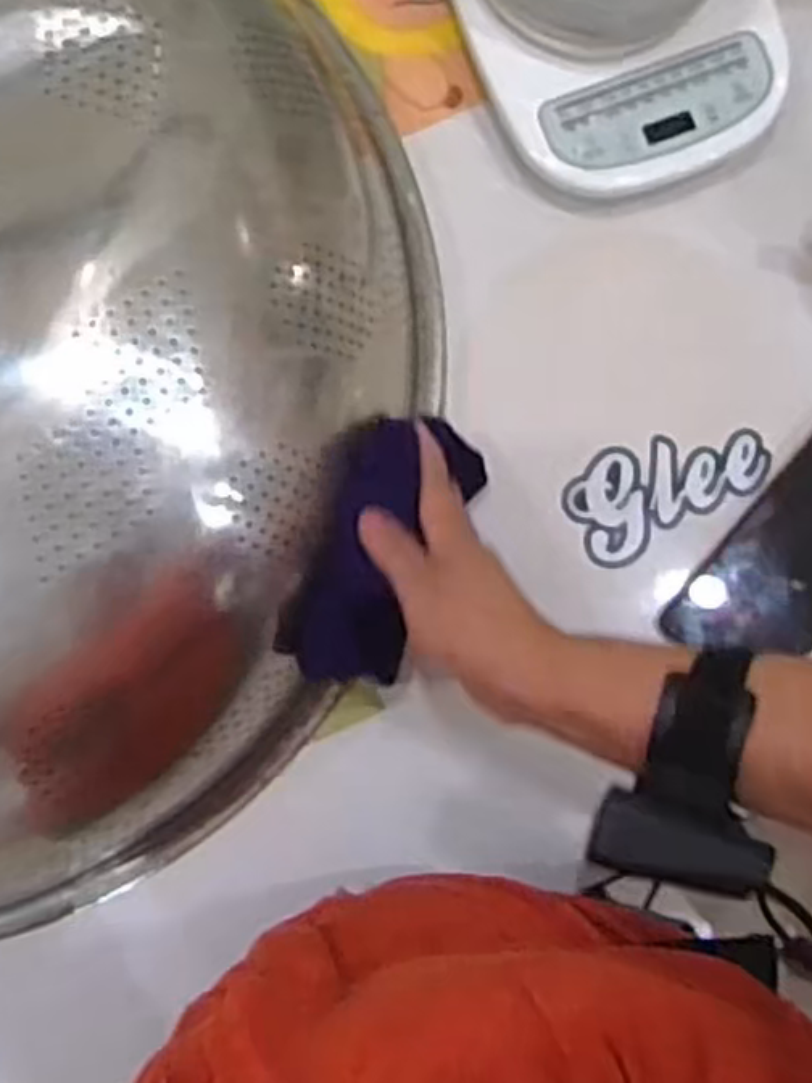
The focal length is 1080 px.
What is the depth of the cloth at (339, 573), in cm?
56.0
